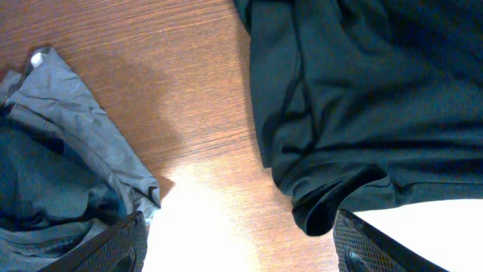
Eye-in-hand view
> Because of the black cloth near x=366, y=65, which side of the frame is the risky lane, right or left?
right
> Suppose a robot drags the garment near x=78, y=181 a little to the left. Relative to the image, is that away from the centre or toward the centre?
away from the centre
